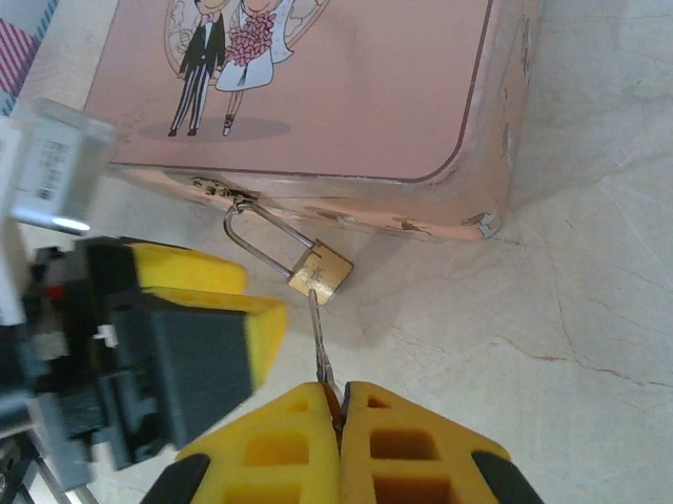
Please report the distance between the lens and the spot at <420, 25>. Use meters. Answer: About 0.145 meters.
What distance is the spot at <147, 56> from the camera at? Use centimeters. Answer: About 23.2 centimeters.
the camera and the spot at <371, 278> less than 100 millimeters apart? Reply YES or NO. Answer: NO.
